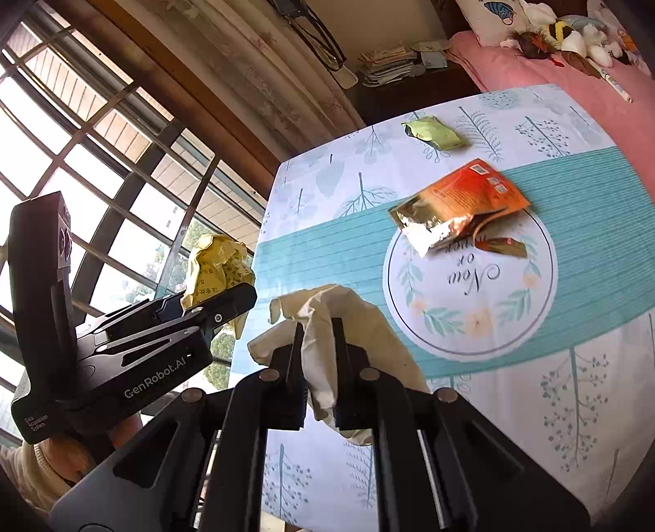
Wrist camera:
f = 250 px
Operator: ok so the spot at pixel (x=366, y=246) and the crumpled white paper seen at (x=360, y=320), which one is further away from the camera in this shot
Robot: the spot at pixel (x=366, y=246)
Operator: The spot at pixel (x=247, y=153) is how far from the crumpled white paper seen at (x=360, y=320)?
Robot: 78.2cm
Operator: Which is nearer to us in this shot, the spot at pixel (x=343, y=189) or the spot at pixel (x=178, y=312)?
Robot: the spot at pixel (x=178, y=312)
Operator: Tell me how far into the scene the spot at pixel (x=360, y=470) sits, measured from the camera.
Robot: 19.5cm
